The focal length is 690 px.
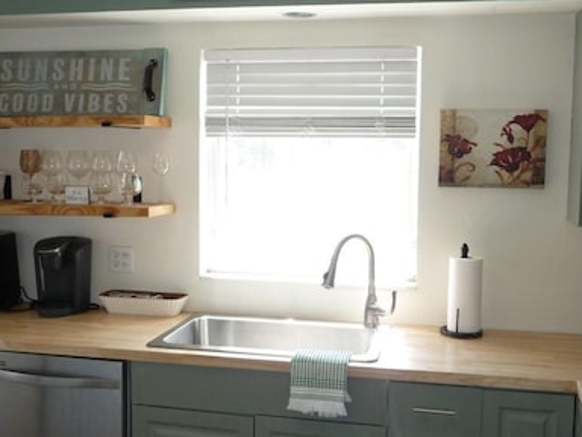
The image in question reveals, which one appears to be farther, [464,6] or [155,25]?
[155,25]

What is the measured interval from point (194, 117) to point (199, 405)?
1.19 meters

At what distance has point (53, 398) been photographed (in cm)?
245

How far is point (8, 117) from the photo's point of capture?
287 centimetres

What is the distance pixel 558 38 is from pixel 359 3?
2.53 ft

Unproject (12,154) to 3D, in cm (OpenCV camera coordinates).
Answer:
(-123, -28, 309)

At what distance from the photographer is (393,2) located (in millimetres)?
2367

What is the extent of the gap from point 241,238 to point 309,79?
0.73 meters

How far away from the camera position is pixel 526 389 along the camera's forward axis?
2110 millimetres

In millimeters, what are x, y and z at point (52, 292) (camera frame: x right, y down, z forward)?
(-973, 300, 2849)

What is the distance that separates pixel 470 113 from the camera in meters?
2.64

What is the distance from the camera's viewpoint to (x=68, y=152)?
118 inches

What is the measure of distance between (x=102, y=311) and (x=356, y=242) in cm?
111

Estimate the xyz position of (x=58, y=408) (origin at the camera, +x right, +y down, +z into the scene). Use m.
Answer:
(-0.81, 0.67, 2.44)

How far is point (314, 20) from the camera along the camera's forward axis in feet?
8.98

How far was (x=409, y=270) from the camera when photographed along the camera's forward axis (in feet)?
9.25

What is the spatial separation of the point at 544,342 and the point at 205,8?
5.67ft

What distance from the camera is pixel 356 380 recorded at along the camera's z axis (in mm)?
2225

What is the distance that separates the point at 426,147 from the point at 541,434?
1.13 meters

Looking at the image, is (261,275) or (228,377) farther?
(261,275)

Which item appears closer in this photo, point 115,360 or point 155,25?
point 115,360
